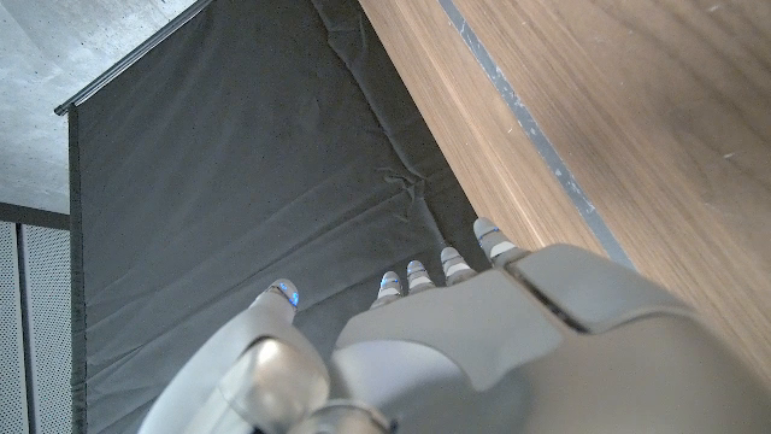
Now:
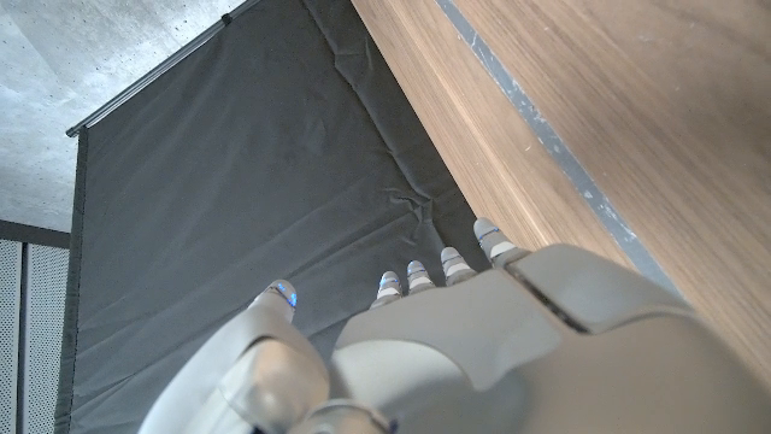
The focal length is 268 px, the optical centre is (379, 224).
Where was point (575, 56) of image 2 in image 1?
[546, 49]
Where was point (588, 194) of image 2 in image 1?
[558, 172]
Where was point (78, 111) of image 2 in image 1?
[65, 88]
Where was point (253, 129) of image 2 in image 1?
[248, 108]
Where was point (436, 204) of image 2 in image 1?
[428, 183]
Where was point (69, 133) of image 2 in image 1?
[57, 111]
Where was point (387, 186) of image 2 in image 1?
[381, 165]
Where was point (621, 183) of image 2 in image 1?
[582, 162]
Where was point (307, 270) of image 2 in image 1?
[305, 246]
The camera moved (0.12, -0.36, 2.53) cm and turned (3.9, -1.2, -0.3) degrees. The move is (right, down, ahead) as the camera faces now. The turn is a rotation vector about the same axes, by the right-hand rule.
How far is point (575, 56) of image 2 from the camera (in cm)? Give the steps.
Same point in image 1: (546, 49)
Lens distortion: small, but non-square pixels can throw off triangulation
Estimated depth ≈ 15.1 cm
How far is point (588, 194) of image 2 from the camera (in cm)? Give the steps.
Same point in image 1: (558, 172)
Lens distortion: small
Without the rotation = (558, 172) rotated by (-3.9, 1.2, 0.3) degrees = (564, 191)
Parallax in x = 564 − 588 = -24 px
Pixels from centre = 564 − 379 = 185 px
Depth = (focal length × move right − pixels from centre × move ahead) / parallax = (268 × 0.12 − 185 × 2.53) / (-24) = (32.16 − 468.05) / (-24) = -435.89 / (-24) = 18.2 cm
